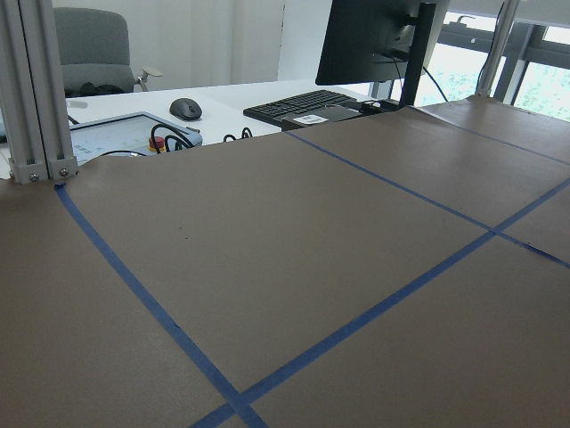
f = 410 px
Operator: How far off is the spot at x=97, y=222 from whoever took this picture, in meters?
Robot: 0.437 meters.
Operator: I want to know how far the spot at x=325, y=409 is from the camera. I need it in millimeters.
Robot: 274 millimeters.
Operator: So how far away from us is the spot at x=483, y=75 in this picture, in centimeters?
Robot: 118.1 centimeters.
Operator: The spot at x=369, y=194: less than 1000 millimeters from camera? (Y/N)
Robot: Y.
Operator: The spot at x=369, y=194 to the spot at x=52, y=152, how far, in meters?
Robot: 0.398 meters.
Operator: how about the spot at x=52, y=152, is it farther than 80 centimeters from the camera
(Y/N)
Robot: N.
